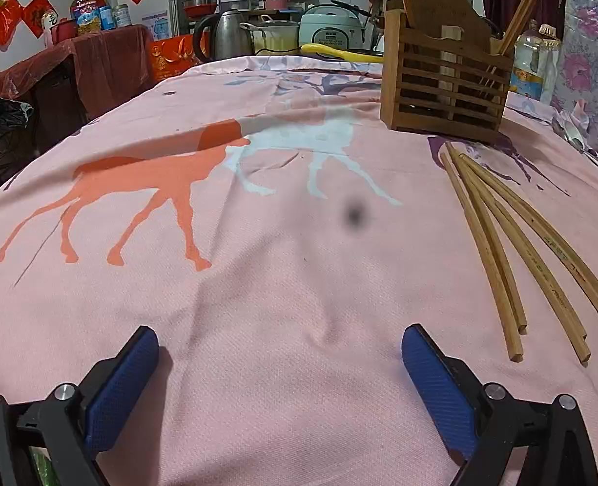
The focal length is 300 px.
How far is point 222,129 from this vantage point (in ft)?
0.846

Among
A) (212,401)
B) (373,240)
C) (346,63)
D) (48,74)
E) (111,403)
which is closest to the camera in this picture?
(111,403)

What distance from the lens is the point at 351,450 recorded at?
0.081 m

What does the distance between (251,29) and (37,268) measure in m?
1.007

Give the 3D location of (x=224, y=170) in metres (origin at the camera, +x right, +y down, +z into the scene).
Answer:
(-0.057, -0.056, 0.220)

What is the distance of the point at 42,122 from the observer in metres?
1.440

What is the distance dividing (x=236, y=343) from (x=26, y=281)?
13.9cm

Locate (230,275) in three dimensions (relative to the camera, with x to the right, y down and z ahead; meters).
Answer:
(-0.033, 0.015, 0.140)

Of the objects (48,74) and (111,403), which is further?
(48,74)

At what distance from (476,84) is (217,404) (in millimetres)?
364

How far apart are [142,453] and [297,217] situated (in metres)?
0.144

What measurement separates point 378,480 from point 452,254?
0.127 metres

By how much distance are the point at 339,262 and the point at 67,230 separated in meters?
0.179

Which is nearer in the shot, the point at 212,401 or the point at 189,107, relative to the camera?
the point at 212,401

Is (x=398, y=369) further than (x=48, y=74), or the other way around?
(x=48, y=74)

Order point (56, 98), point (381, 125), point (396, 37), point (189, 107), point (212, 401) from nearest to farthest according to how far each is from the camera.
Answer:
point (212, 401) < point (396, 37) < point (381, 125) < point (189, 107) < point (56, 98)

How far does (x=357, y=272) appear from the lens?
0.144 metres

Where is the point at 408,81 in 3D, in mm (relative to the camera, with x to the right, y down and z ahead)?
(117, -168, 268)

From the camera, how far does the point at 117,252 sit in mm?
147

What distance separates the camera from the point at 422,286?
13.9cm

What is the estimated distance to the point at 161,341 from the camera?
0.359 feet

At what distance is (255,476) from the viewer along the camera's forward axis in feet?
0.239

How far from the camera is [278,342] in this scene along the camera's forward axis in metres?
0.114
